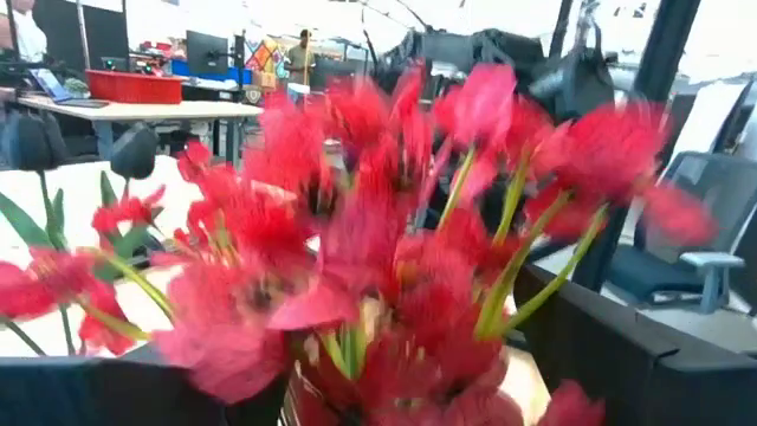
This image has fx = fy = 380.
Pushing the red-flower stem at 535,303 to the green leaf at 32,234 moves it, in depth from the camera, farther
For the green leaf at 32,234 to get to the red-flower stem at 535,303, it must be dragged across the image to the right.
